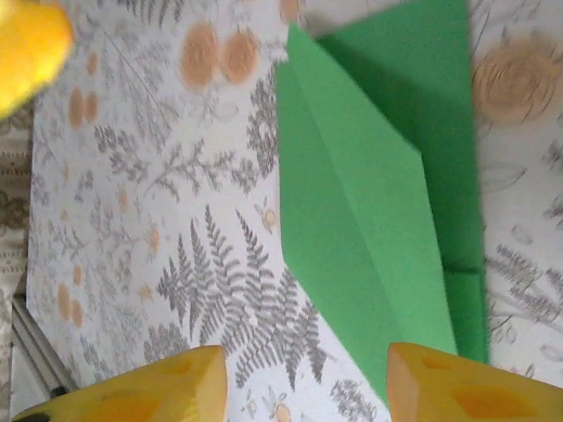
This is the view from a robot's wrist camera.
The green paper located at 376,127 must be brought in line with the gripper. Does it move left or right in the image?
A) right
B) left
B
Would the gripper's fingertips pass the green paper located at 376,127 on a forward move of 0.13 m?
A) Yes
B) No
A
